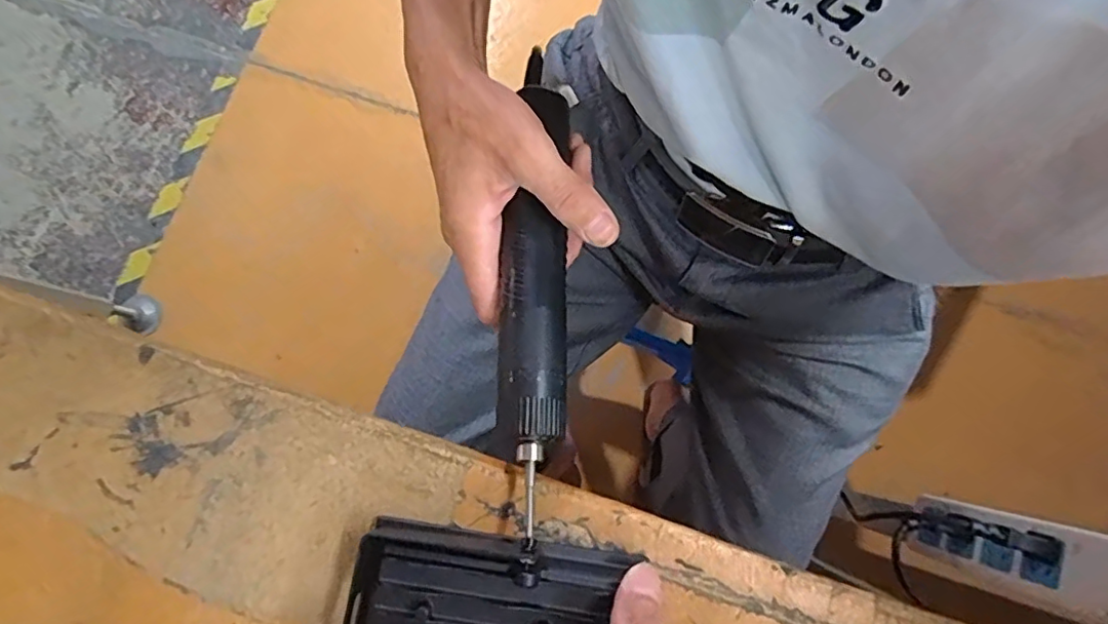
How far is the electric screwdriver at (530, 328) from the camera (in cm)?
30.1
